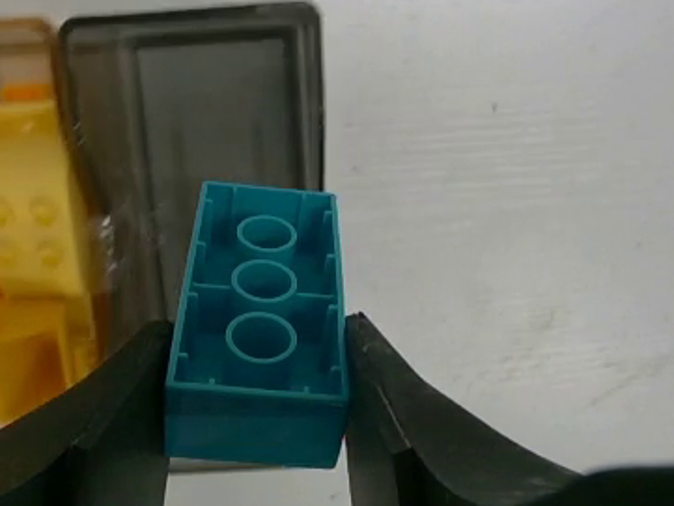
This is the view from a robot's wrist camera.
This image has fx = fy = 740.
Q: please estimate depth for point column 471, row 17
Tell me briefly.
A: Looks like 28.7 cm.
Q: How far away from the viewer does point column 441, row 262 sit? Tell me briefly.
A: 31.6 cm or so.
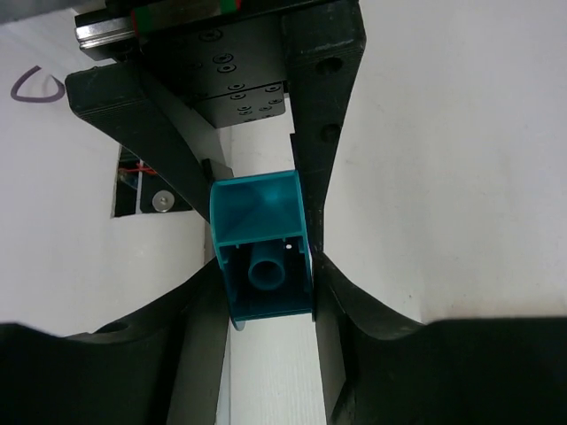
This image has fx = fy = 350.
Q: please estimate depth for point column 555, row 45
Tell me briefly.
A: Looks like 49.0 cm.
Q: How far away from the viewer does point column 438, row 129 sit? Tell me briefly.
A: 46.8 cm or so.
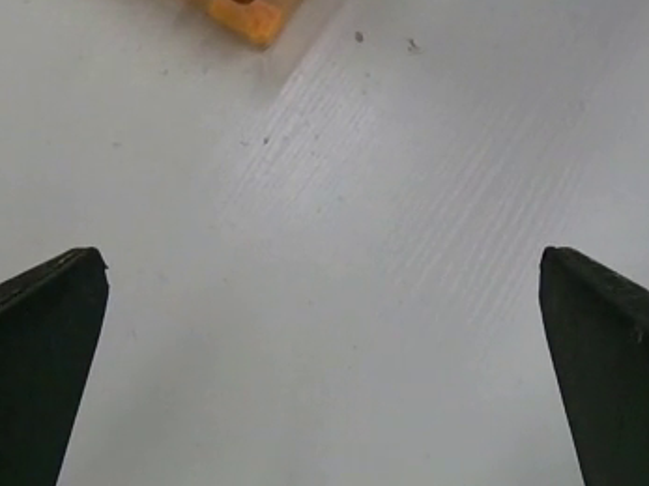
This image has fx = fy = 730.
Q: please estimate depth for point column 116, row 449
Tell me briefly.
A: Looks like 34.0 cm.
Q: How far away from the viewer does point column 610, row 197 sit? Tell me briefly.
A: 34.6 cm or so.
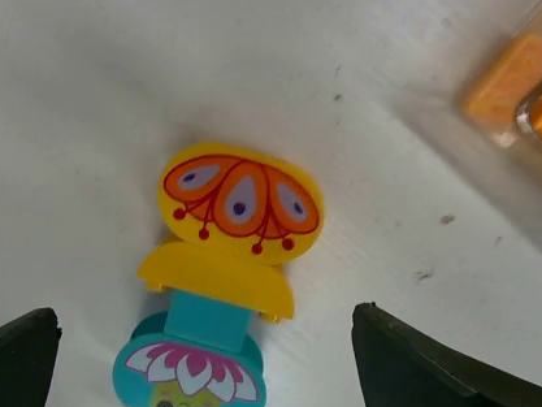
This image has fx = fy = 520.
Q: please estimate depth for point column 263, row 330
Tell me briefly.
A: Looks like 24.0 cm.
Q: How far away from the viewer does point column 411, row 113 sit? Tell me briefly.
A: 21.9 cm or so.
